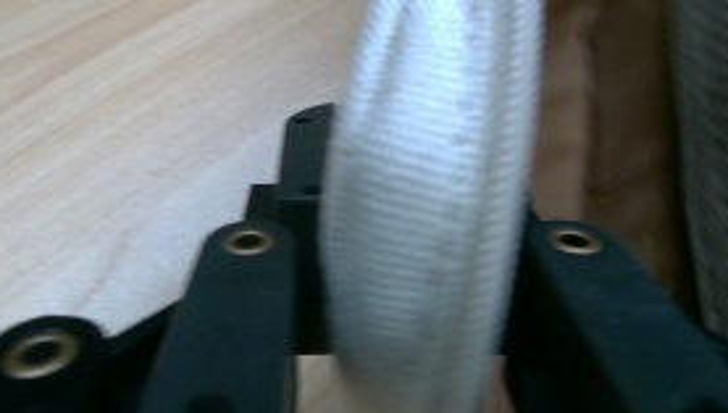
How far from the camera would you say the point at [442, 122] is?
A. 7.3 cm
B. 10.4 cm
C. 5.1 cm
A

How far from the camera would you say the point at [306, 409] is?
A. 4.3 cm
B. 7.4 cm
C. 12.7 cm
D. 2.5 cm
C

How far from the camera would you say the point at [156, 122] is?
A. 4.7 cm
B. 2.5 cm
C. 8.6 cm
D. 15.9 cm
D

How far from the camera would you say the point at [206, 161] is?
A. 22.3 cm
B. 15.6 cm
B

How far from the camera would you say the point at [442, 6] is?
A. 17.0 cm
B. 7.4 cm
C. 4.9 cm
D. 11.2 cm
B

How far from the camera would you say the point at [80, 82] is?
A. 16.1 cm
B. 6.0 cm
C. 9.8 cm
A

